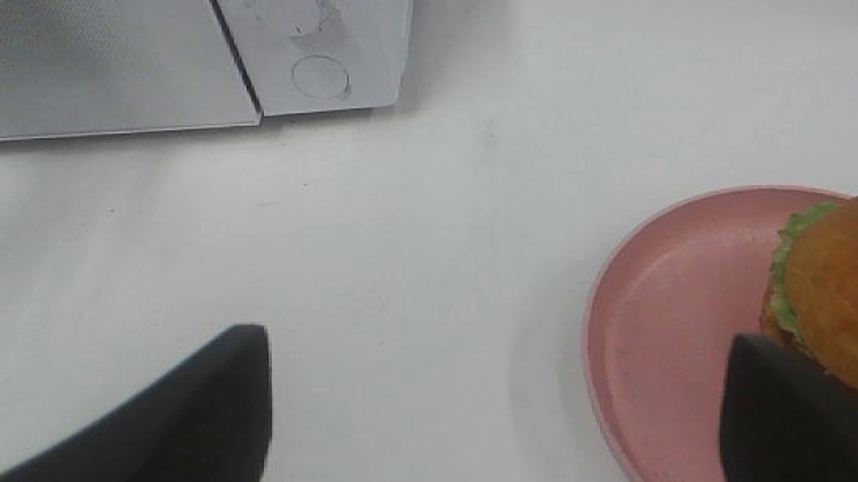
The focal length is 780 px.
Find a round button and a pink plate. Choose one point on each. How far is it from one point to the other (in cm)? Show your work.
Round button: at (319, 76), depth ≈ 49.8 cm
Pink plate: at (682, 286), depth ≈ 41.3 cm
Gap across the image ≈ 24.3 cm
Depth gap = 49.8 - 41.3 = 8.5 cm
Straight-line distance = √(gap across the image² + depth gap²) = √(24.3² + 8.5²) = 25.7 cm
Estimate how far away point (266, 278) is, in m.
0.45
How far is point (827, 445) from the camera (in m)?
0.09
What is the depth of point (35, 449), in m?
0.39
